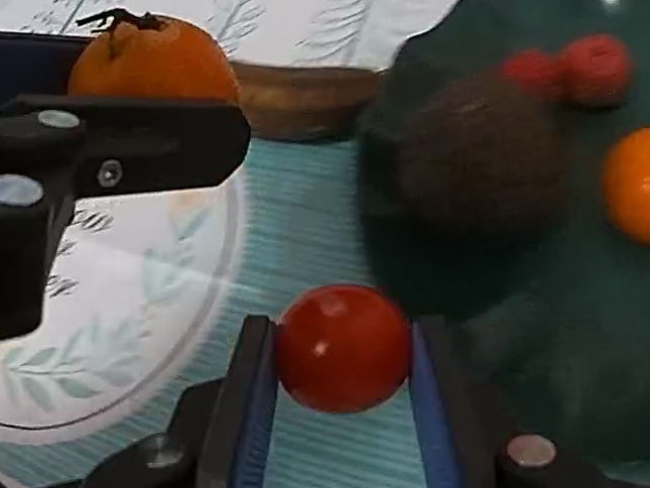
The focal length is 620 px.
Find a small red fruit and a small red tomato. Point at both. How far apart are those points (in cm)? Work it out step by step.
Small red fruit: at (538, 73), depth ≈ 24.9 cm
Small red tomato: at (342, 336), depth ≈ 11.3 cm
Offset across the image ≈ 11.0 cm
Depth offset = 24.9 - 11.3 = 13.6 cm
Total distance = √(offset across the image² + depth offset²) = √(11.0² + 13.6²) = 17.5 cm
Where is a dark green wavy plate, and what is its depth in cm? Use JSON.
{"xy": [566, 323], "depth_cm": 21.3}
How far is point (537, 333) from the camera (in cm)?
21.0
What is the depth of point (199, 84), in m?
0.13
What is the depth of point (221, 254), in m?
0.27
